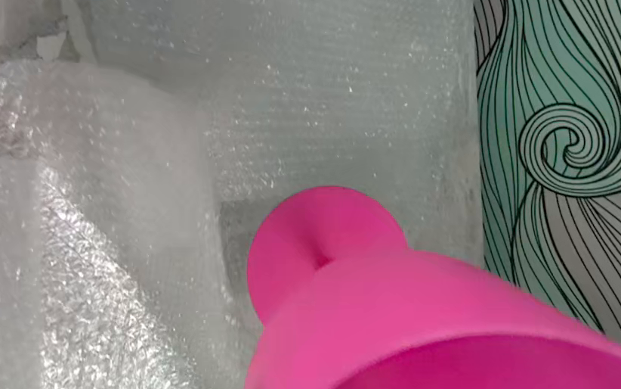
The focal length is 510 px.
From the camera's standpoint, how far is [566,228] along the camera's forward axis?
29.01 inches

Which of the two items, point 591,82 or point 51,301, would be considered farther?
point 591,82

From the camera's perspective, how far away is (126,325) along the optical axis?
32.7 cm

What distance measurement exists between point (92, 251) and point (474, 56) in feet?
1.740

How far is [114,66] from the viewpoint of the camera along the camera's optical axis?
0.296 metres

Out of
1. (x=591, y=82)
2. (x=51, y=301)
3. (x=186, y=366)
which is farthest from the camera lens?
(x=591, y=82)

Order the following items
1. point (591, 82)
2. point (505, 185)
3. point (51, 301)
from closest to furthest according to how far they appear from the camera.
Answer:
point (51, 301) < point (591, 82) < point (505, 185)

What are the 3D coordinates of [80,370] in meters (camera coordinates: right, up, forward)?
(-0.142, -0.100, 0.306)

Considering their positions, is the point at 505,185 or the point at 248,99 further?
the point at 505,185

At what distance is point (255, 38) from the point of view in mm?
378

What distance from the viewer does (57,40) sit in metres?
0.269

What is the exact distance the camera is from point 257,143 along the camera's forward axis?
15.41 inches

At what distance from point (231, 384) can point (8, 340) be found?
0.177 metres

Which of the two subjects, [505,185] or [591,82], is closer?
[591,82]

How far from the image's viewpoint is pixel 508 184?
0.765 meters

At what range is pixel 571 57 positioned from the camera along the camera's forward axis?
26.74 inches

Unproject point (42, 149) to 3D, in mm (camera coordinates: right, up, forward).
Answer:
(-154, 24, 271)

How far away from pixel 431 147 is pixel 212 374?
34.5 cm

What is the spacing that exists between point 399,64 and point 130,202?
32.7cm

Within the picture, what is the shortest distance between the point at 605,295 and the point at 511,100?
0.852 feet

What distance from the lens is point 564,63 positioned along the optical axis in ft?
2.247

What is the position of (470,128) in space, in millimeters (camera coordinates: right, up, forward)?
(195, 81, 670)

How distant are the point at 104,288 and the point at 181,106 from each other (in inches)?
4.78
